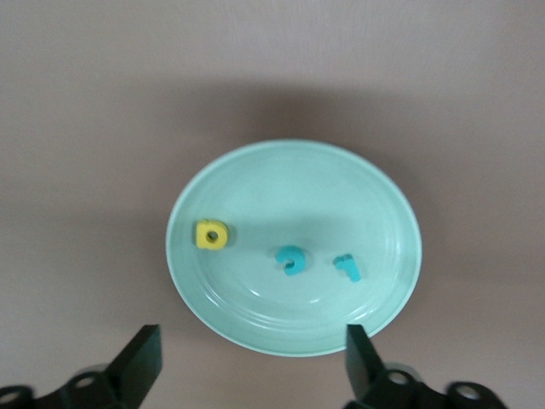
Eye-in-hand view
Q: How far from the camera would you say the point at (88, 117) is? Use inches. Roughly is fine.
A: I'd say 10 in.
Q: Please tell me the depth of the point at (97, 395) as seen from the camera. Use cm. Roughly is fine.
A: 10 cm from the camera.
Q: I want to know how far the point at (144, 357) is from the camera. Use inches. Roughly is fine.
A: That's 5 in.
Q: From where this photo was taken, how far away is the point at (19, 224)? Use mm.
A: It's about 293 mm away.
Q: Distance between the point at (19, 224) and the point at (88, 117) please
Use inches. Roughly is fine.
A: They're about 5 in apart.
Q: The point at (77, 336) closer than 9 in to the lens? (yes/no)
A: no
